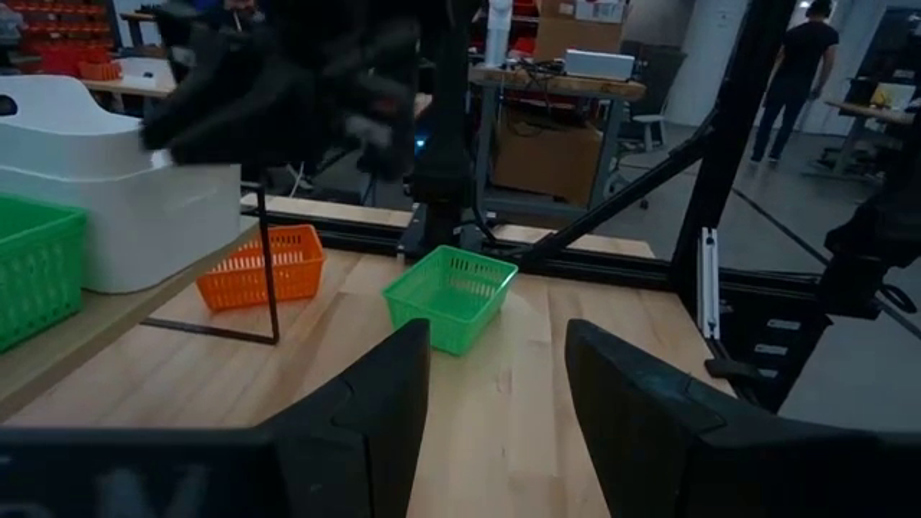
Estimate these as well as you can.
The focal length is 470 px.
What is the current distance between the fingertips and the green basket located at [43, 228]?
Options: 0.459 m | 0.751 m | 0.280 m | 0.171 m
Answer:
0.280 m
